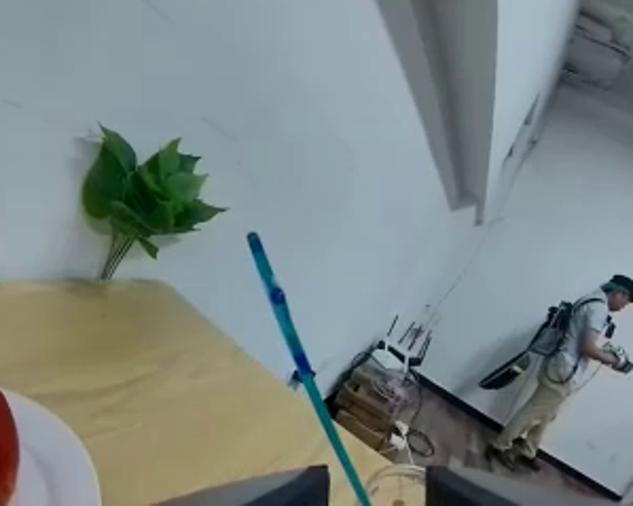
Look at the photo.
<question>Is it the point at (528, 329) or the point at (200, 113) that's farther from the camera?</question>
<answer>the point at (528, 329)</answer>
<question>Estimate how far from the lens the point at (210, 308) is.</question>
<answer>24.3 in</answer>
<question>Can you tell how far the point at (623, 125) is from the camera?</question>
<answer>83.1 in</answer>
